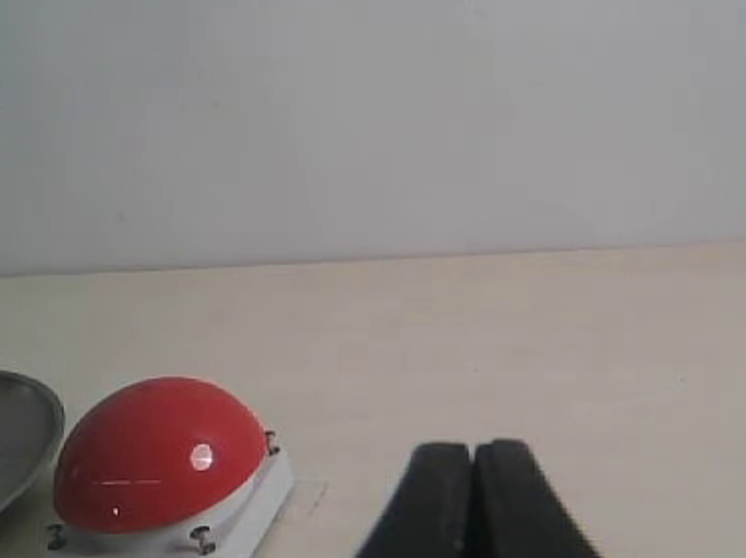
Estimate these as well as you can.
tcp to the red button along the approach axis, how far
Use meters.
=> 0.257
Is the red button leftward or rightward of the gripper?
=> left
